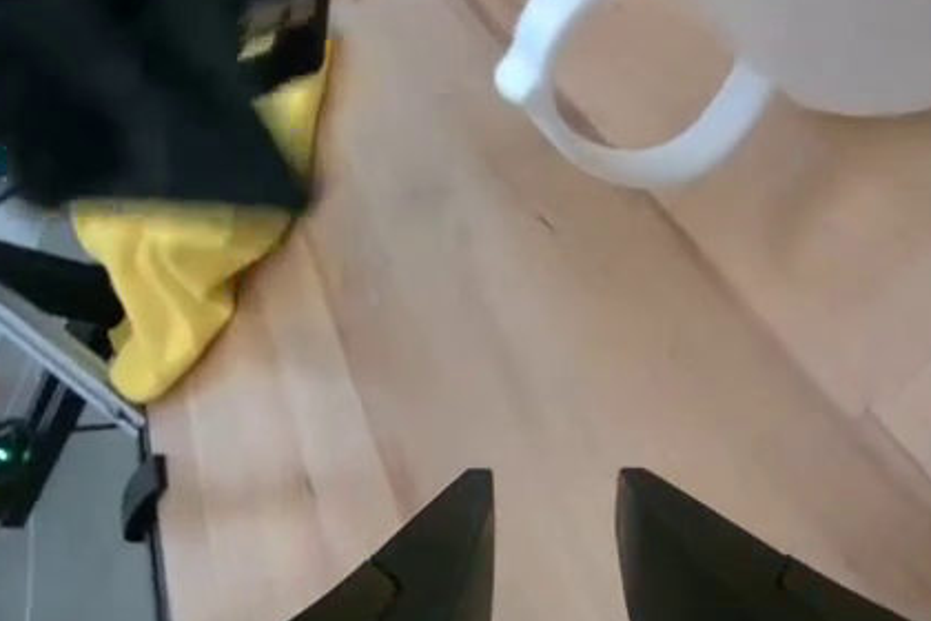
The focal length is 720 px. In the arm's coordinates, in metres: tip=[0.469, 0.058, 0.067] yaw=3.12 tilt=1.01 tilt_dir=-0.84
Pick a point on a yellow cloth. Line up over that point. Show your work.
Yellow cloth: pixel (176, 249)
Going straight down, the gripper lands at: (795, 528)
Error right in the image ~ -0.278 m
Error up in the image ~ 0.154 m
Image right, in the arm's axes = (cos(yaw), sin(yaw)) = (cos(3.12), sin(3.12)) = (-1.000, 0.022)
Image up, in the arm's axes = (-sin(yaw), cos(yaw)) = (-0.022, -1.000)
Move = error right * image right + error up * image up = -0.278 * (-1.000, 0.022) + 0.154 * (-0.022, -1.000) = (0.275, -0.160) m
Goal = tip + move = (0.469, 0.058) + (0.275, -0.160) = (0.744, -0.102) m
Length of the move = sqrt(0.275**2 + (-0.160)**2) = 0.318 m
Lined up already (within 0.02 m)? 0.318 >= 0.02, so no
